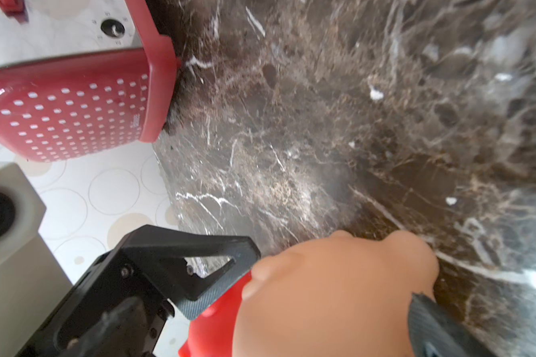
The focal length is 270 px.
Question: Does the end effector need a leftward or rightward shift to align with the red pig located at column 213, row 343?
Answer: Easy: left.

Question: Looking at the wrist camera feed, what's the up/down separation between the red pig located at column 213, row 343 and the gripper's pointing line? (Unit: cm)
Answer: 14.4 centimetres down.

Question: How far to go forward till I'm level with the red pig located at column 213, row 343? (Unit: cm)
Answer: 7.5 centimetres in the pointing direction.

